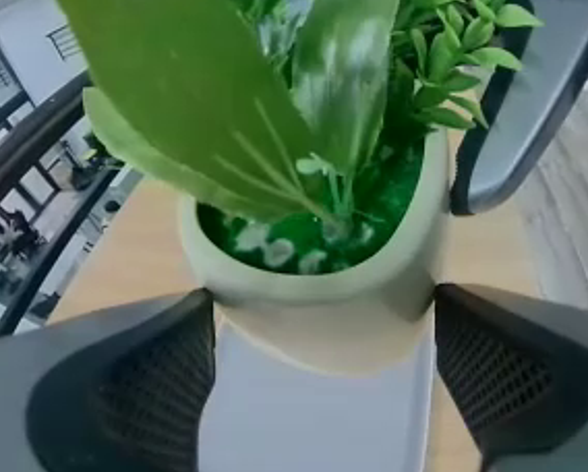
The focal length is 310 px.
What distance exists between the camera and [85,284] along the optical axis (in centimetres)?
58.1

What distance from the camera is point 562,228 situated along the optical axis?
1.092m

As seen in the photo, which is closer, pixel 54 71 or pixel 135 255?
pixel 135 255

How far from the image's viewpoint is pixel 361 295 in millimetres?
76

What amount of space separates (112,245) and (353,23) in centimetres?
69.4

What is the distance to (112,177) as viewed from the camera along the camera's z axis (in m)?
0.777

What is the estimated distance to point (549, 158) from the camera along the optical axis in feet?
4.224

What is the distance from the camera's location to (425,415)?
312 millimetres

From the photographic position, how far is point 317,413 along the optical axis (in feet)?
1.148

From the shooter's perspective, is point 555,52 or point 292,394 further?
point 292,394

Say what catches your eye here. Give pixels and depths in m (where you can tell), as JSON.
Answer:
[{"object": "tray", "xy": [311, 446]}, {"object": "pot", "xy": [317, 259], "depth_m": 0.086}]

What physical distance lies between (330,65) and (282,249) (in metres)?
0.051

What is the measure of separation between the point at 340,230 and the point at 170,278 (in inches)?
20.08

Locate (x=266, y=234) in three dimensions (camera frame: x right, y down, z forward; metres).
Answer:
(-0.008, 0.000, 0.090)

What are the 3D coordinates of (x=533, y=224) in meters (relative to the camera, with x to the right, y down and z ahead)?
(1.010, 0.009, 1.150)

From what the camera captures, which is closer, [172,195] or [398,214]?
[398,214]

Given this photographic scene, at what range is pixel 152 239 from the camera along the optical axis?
1.998ft

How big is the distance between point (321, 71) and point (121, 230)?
2.280 feet
